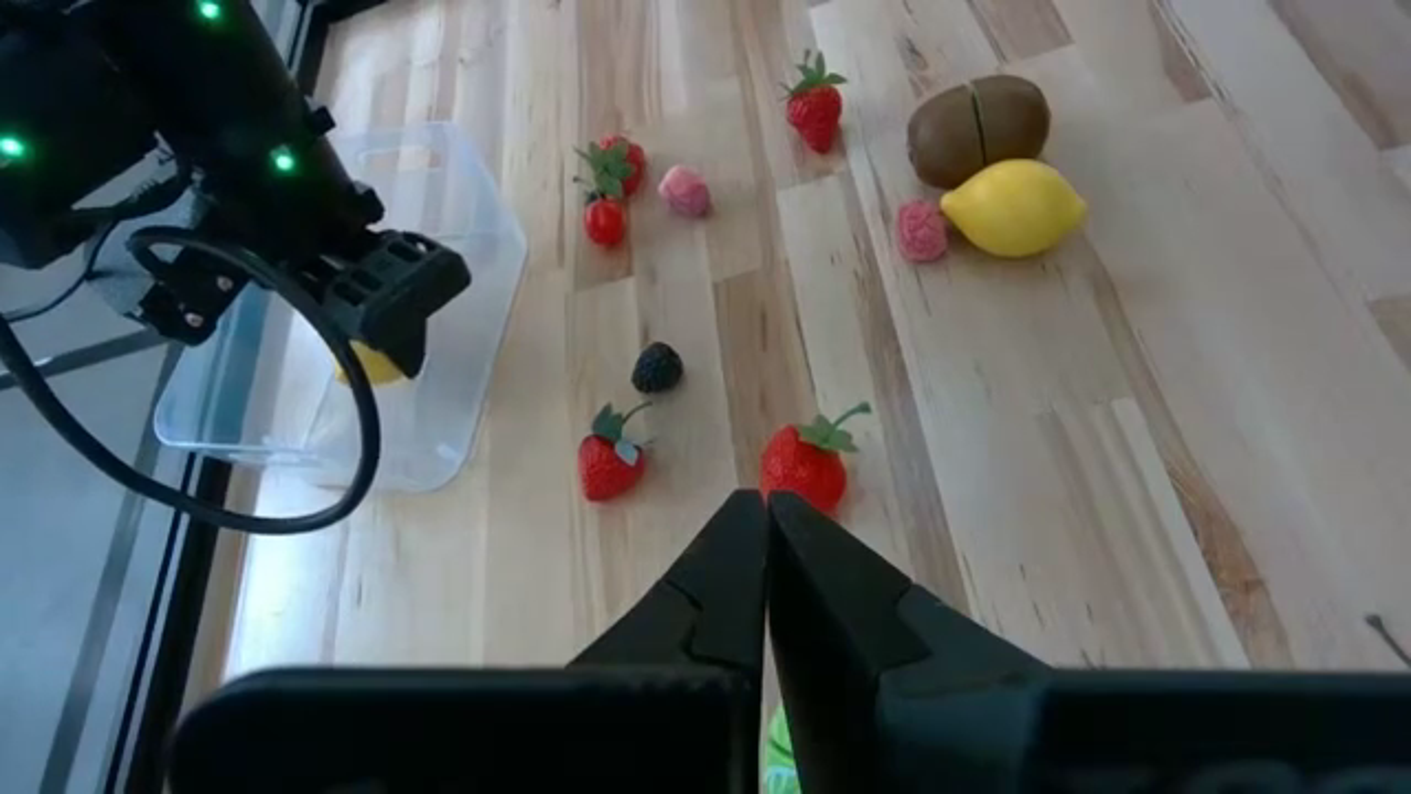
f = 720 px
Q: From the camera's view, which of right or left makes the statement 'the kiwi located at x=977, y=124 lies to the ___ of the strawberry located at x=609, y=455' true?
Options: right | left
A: right
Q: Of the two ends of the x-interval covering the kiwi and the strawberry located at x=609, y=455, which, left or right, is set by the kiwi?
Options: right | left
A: right
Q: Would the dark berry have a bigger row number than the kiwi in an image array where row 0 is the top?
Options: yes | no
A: yes
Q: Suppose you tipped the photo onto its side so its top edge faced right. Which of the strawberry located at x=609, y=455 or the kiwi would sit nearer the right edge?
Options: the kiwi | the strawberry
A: the kiwi
